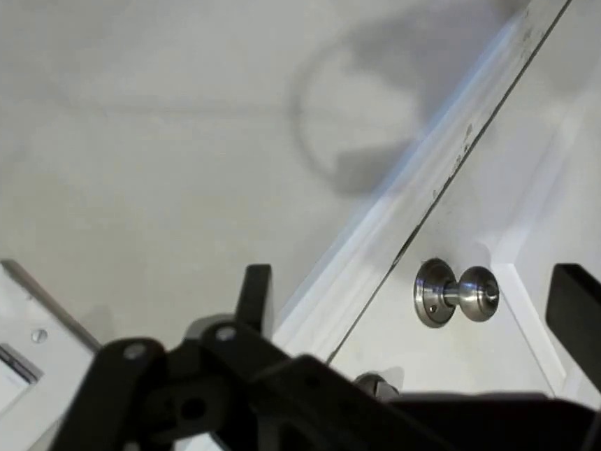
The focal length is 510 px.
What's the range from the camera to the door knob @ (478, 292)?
around 47.1 centimeters
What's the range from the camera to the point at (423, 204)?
around 49.6 centimeters
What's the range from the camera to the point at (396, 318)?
around 47.6 centimeters
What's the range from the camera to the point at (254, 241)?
around 36.7 centimeters
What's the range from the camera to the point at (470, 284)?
around 47.5 centimeters
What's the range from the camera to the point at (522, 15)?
around 67.2 centimeters
